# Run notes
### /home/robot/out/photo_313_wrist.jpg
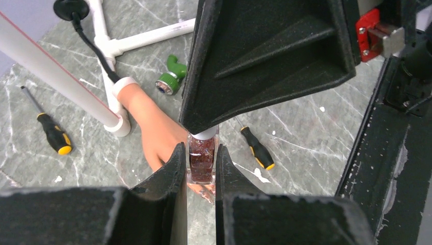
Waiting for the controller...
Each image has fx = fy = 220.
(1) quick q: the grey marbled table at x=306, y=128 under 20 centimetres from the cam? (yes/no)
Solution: No
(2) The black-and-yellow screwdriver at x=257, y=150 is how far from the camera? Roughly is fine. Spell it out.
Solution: Thirty-eight centimetres
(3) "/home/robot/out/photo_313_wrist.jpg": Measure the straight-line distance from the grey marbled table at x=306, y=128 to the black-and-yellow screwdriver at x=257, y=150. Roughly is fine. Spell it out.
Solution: Eleven centimetres
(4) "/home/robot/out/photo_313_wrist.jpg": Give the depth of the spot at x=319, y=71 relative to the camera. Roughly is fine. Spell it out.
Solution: Nine centimetres
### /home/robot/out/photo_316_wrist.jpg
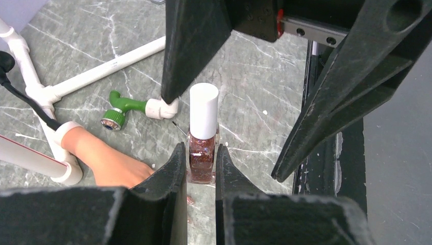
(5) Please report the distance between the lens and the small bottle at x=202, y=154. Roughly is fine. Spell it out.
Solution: Thirteen centimetres
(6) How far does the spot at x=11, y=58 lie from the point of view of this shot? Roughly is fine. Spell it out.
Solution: Forty-five centimetres
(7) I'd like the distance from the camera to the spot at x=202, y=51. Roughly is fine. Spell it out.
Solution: Fifteen centimetres
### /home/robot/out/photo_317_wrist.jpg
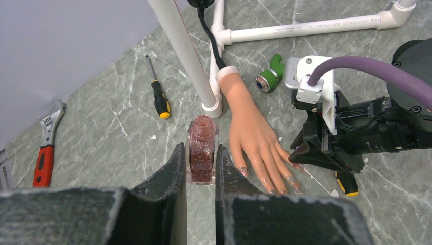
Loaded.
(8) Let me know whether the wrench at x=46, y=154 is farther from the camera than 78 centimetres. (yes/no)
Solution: No
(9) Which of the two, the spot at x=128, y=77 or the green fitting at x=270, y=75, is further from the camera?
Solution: The spot at x=128, y=77
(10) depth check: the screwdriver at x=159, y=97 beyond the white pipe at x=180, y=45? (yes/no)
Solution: Yes
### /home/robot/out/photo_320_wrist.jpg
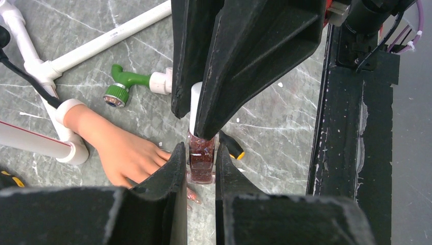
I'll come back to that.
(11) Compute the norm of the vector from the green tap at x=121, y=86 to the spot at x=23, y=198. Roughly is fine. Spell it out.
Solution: Thirty-nine centimetres
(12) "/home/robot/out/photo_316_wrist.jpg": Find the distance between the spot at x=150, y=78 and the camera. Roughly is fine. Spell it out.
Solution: Forty-nine centimetres
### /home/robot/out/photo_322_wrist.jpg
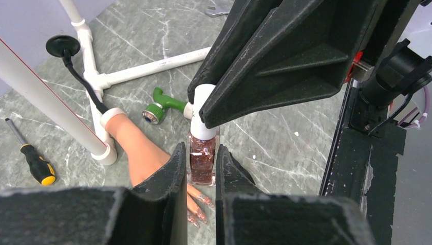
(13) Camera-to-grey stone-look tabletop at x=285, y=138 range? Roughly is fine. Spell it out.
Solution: Forty-six centimetres
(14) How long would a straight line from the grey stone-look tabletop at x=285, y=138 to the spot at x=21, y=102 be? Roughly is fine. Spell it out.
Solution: Fifty-nine centimetres
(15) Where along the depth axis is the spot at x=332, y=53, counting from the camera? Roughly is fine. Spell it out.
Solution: Eleven centimetres
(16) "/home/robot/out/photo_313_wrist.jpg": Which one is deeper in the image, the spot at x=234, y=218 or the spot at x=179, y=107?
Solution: The spot at x=179, y=107
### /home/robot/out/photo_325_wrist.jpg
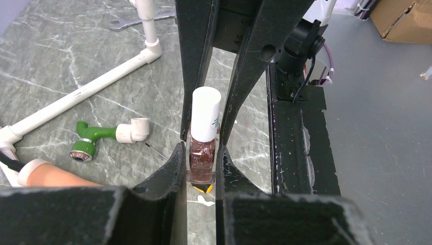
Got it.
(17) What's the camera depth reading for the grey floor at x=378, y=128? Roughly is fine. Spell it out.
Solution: Forty-eight centimetres
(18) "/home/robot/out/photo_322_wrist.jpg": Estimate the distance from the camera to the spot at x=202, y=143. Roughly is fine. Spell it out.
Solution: Thirteen centimetres
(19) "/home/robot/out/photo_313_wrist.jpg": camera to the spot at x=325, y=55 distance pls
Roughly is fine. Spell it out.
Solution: Nine centimetres
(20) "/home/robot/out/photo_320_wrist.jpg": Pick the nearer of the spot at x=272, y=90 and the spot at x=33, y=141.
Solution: The spot at x=33, y=141
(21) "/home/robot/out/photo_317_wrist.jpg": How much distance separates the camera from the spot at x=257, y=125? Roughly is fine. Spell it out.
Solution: Thirty-nine centimetres
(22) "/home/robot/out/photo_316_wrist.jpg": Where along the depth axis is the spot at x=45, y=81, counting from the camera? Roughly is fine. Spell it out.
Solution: Forty-nine centimetres
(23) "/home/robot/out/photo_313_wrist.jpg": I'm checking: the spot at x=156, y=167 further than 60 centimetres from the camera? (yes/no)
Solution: No
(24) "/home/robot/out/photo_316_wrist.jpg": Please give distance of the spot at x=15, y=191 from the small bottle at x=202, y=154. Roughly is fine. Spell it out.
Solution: Ten centimetres
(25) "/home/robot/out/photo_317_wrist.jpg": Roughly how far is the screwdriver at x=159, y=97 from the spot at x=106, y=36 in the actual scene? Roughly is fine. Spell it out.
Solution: Twenty-two centimetres
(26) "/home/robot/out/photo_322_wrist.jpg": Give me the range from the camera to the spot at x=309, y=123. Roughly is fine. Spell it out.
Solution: Forty-eight centimetres
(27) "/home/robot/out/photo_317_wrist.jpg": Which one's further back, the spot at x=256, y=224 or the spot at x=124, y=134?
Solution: The spot at x=124, y=134
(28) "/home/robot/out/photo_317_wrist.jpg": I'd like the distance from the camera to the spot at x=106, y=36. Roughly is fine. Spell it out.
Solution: Fifty-four centimetres
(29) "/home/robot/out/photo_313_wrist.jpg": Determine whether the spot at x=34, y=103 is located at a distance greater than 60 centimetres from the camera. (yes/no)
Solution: No
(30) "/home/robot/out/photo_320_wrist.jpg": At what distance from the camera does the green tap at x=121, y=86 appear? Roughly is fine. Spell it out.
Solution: Forty centimetres
